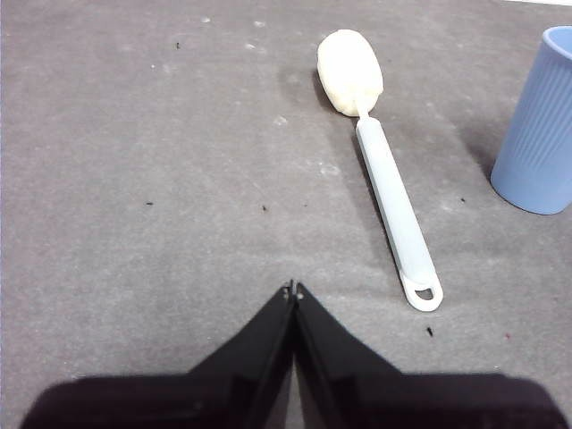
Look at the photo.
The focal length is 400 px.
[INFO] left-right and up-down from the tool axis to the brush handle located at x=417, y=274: right 2.8 inches, then down 1.6 inches
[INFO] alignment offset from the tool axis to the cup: right 6.3 inches, then up 0.0 inches
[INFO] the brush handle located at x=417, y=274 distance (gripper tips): 4.7 inches
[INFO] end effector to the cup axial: 5.8 inches
